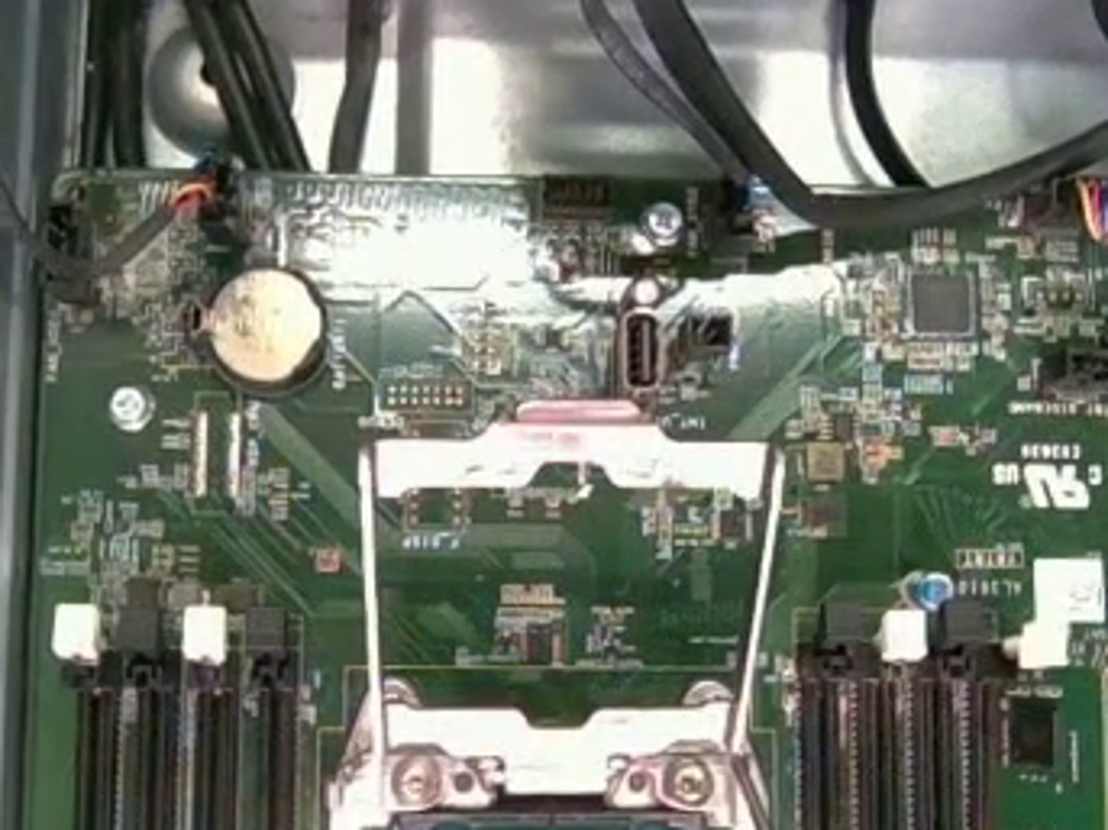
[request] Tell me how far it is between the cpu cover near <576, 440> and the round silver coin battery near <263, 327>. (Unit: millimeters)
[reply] 58 millimeters
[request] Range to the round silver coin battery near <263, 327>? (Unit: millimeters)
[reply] 223 millimeters
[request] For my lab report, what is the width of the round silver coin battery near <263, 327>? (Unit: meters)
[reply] 0.022 meters
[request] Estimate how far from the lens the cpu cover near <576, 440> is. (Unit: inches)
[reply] 8.9 inches
